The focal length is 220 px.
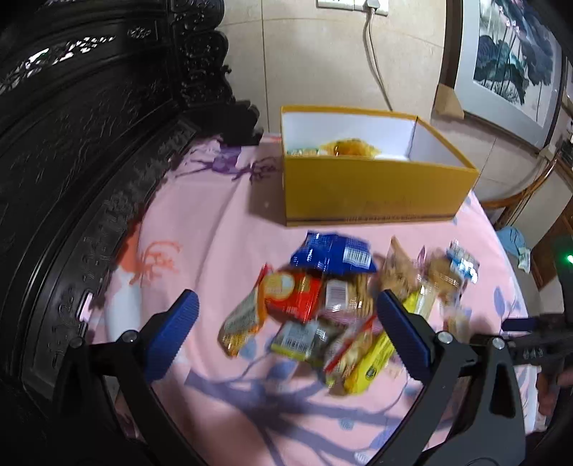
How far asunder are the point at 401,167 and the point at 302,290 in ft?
0.656

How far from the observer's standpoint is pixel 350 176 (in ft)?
0.873

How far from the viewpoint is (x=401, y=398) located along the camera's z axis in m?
0.164

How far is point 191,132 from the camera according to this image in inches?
18.10

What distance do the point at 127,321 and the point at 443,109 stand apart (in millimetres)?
808

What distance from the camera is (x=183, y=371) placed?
18.4 centimetres

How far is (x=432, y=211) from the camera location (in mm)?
318

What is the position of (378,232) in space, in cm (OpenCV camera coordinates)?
(14.7, 0.6, 32.8)

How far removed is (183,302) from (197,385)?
16.9 cm

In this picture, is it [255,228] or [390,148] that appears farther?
[390,148]

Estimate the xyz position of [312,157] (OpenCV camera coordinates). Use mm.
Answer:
(31, -82, 247)

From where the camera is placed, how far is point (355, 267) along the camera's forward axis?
21.5 centimetres

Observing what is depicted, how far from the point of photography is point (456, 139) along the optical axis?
1.672ft

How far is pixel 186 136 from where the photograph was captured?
17.37 inches

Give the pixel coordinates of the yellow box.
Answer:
[372,194]

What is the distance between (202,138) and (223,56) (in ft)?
0.798

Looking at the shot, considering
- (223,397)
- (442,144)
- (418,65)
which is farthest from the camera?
(418,65)
